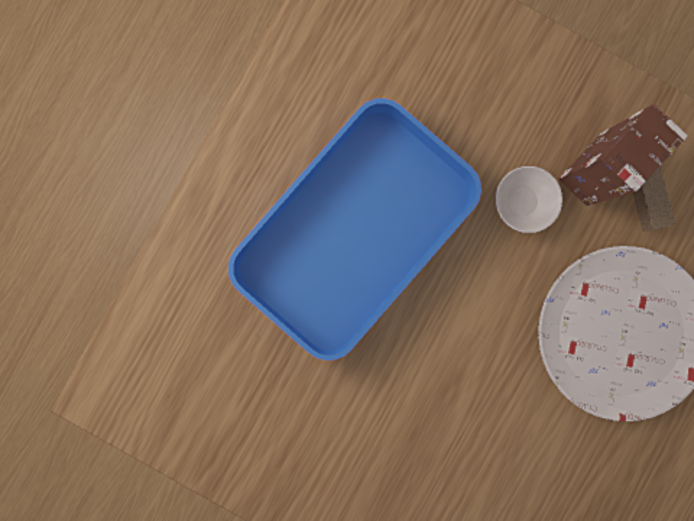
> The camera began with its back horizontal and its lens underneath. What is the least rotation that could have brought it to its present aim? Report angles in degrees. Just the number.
1
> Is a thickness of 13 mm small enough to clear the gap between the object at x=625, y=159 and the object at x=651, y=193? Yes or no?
no
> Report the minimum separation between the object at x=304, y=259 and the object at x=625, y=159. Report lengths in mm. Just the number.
114
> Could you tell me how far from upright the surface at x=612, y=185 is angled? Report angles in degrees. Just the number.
0
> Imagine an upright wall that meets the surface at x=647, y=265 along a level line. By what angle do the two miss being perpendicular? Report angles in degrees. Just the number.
22
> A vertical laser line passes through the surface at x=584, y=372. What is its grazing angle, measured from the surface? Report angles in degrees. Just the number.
89
